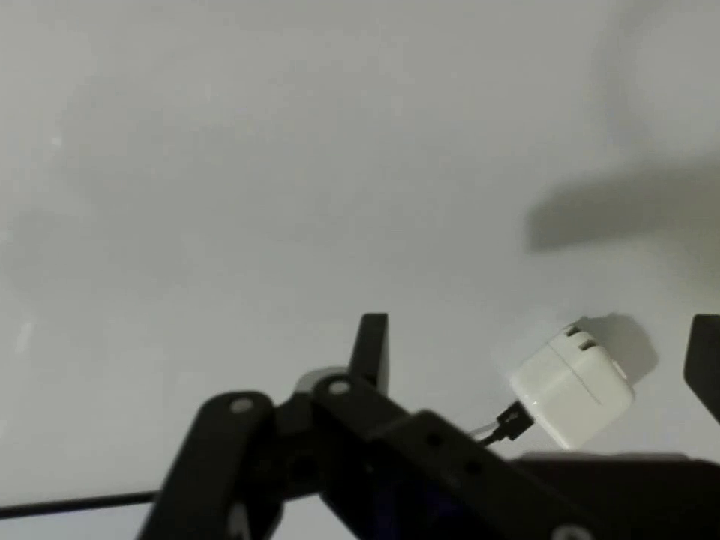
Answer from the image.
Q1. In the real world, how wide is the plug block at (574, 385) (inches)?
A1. 2.0 in

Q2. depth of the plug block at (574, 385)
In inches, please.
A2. 10.8 in

